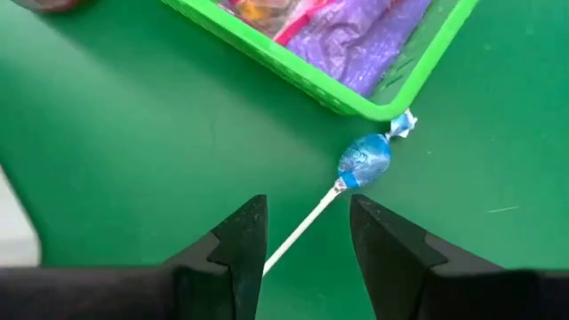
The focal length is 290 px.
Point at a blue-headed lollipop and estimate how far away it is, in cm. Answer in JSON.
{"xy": [366, 156], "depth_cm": 12.4}
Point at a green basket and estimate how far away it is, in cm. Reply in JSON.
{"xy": [386, 105], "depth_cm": 8.4}
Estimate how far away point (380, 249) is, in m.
0.084
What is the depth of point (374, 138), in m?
0.128
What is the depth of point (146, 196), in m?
0.146
